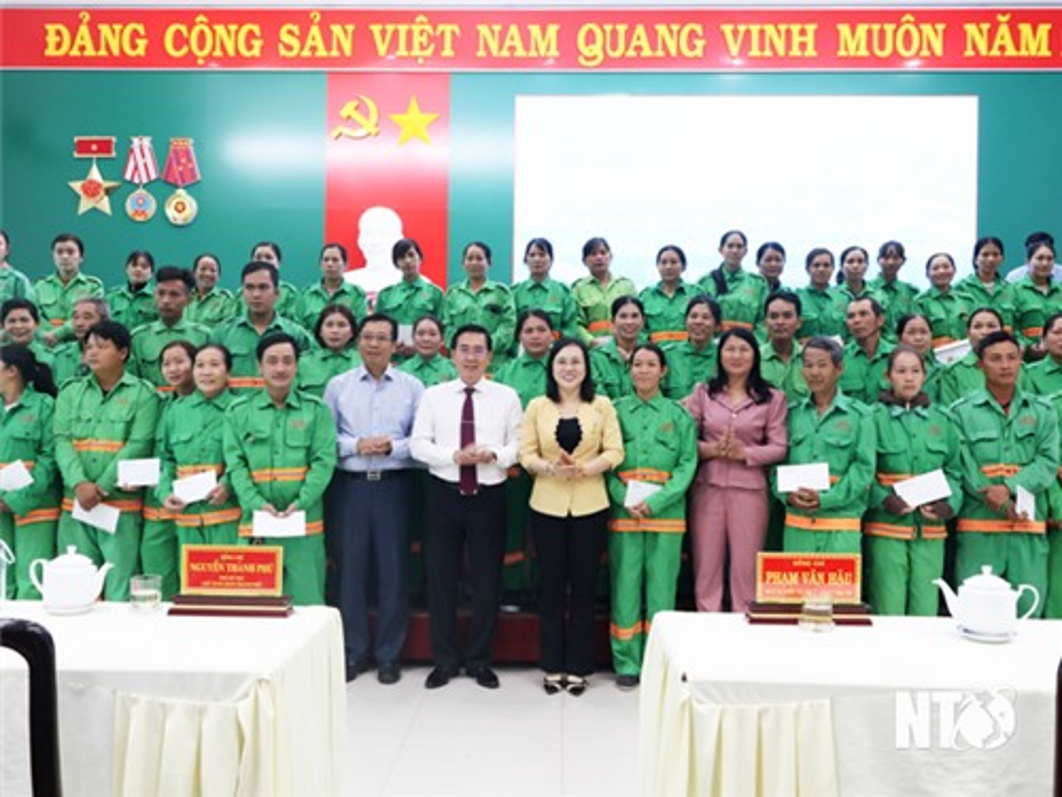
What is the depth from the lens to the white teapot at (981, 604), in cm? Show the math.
Opposite edges: (946, 604), (1040, 604)
Actual span parallel to the image plane ≈ 20.5 cm
Span in pixels = 1040 − 946 = 94 px
Focal length ≈ 1000 px
Depth = focal length × actual span ÷ span in pixels = 1000 × 20.5 ÷ 94 = 218.1 cm
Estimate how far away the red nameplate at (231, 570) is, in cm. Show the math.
Opposite edges: (180, 569), (283, 571)
Actual span parallel to the image plane ≈ 25.2 cm
Span in pixels = √((283 − 180)² + (571 − 569)²) = 103 px
Depth = focal length × actual span ÷ span in pixels = 1000 × 25.2 ÷ 103 = 244.7 cm
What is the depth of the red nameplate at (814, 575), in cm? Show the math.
Opposite edges: (755, 578), (861, 580)
Actual span parallel to the image plane ≈ 25.2 cm
Span in pixels = √((861 − 755)² + (580 − 578)²) = 106 px
Depth = focal length × actual span ÷ span in pixels = 1000 × 25.2 ÷ 106 = 237.7 cm
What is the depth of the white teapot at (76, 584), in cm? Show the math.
Opposite edges: (30, 567), (111, 567)
Actual span parallel to the image plane ≈ 19.0 cm
Span in pixels = 111 − 30 = 81 px
Depth = focal length × actual span ÷ span in pixels = 1000 × 19.0 ÷ 81 = 234.6 cm
